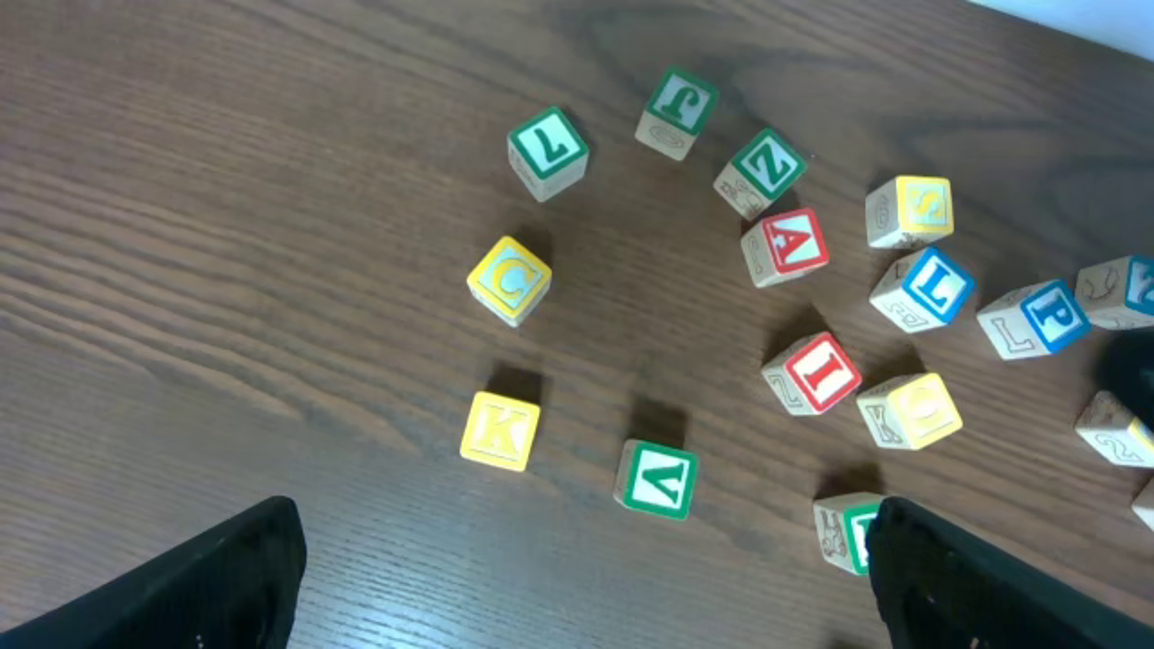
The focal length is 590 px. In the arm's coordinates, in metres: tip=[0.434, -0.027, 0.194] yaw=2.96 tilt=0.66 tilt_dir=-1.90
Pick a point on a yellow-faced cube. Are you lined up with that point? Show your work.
Yellow-faced cube: at (502, 417)
Going straight down, the gripper lands at: (534, 469)
Gap right in the image ≈ -0.016 m
Gap up in the image ≈ 0.023 m
Image right, in the arm's axes = (cos(yaw), sin(yaw)) = (cos(2.96), sin(2.96)) = (-0.984, 0.181)
Image up, in the arm's axes = (-sin(yaw), cos(yaw)) = (-0.181, -0.984)
Move = gap right · image right + gap up · image up = -0.016 · (-0.984, 0.181) + 0.023 · (-0.181, -0.984) = (0.012, -0.026) m
Goal = tip + move = (0.434, -0.027) + (0.012, -0.026) = (0.446, -0.053) m
Distance to move = √(0.012² + (-0.026)²) = 0.029 m
Lined up (within 0.02 m)? 0.029 ≥ 0.02, so no
